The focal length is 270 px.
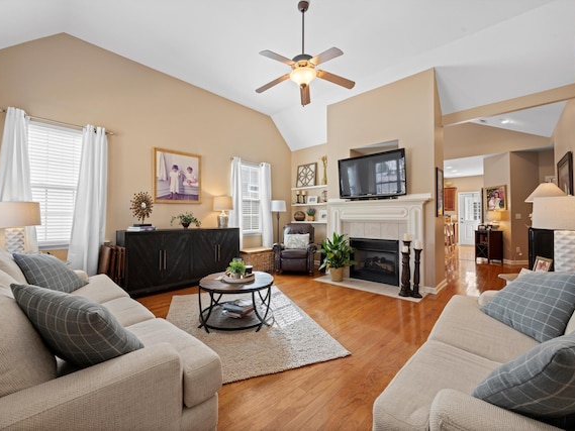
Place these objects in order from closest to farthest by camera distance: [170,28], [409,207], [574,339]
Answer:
[574,339]
[170,28]
[409,207]

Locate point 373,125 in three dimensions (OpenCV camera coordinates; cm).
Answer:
(144, -151, 462)

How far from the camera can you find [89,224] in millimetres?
3626

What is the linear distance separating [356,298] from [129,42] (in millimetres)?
4737

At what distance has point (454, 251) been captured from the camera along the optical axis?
7.79 m

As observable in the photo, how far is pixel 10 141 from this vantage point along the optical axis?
310 cm

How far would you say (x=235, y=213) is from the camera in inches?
213

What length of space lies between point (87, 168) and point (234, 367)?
3304 millimetres

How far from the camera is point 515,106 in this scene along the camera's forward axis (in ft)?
12.9

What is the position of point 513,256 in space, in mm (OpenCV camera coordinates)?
(5253, 961, 6440)

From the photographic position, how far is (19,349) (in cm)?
95

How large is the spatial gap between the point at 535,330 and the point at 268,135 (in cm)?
559

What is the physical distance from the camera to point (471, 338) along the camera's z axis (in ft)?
5.14

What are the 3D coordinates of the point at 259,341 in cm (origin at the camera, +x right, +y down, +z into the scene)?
(-25, 113, 244)

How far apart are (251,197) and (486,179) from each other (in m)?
5.93

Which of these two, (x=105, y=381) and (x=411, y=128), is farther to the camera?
(x=411, y=128)

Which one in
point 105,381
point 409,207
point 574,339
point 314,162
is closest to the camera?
point 574,339

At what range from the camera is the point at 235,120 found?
555cm

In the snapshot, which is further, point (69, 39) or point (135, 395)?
point (69, 39)

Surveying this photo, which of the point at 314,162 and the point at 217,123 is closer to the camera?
the point at 217,123

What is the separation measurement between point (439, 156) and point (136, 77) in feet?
15.8

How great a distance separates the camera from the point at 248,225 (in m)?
5.84

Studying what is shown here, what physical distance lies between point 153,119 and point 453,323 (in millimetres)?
4683
